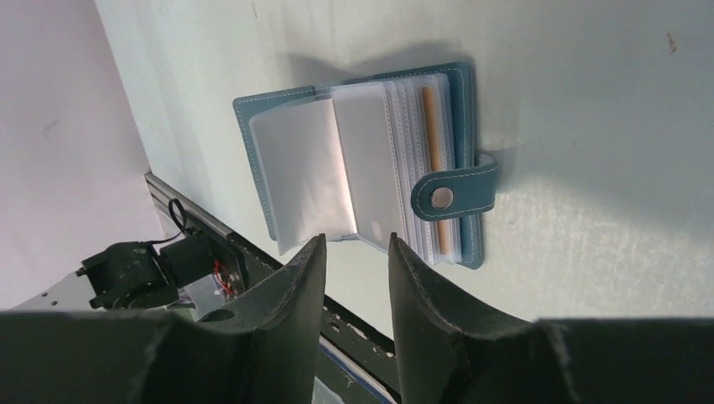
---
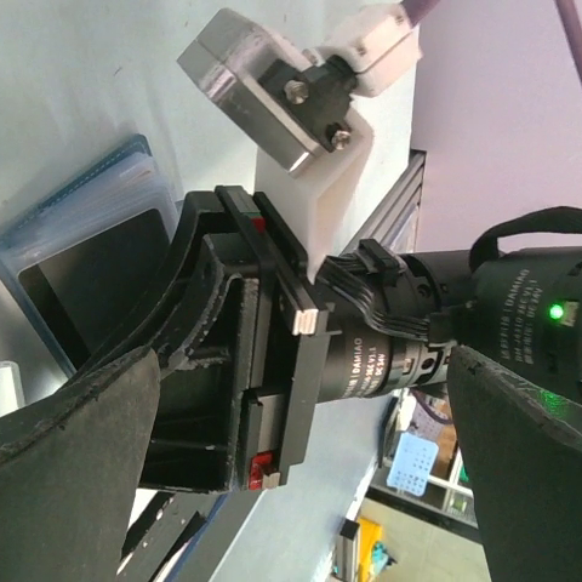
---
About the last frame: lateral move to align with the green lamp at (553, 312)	7 cm right.
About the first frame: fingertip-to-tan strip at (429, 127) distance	6 cm.
